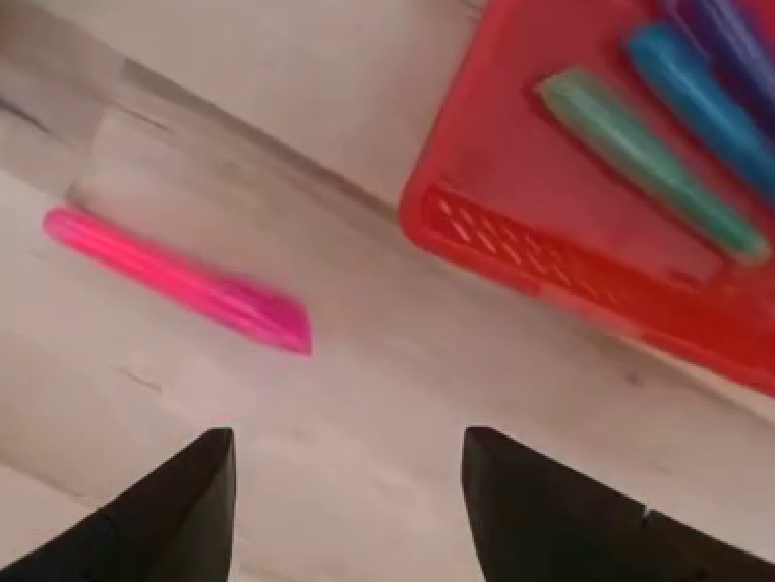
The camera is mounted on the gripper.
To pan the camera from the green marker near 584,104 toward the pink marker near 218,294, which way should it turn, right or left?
left

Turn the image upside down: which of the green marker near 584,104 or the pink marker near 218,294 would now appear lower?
the green marker

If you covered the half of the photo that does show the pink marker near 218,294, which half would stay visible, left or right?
right

